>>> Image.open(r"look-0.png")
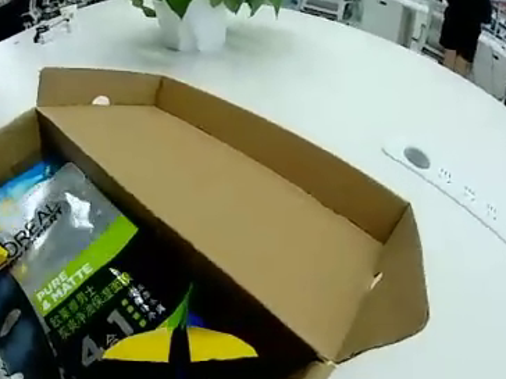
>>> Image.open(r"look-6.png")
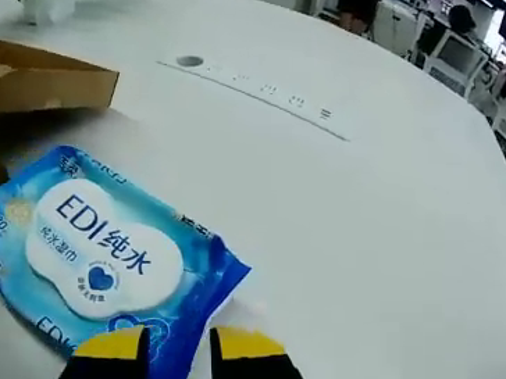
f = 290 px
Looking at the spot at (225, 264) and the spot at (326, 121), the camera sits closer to the spot at (225, 264).
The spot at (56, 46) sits 403 mm from the camera.
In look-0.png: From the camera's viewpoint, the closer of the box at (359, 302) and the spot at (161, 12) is the box at (359, 302).
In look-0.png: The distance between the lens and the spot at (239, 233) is 149 mm.
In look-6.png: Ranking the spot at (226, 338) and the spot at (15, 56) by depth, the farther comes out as the spot at (15, 56).
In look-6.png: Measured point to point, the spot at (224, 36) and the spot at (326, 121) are 286 mm apart.
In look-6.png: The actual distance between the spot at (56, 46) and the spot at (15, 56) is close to 124 mm.
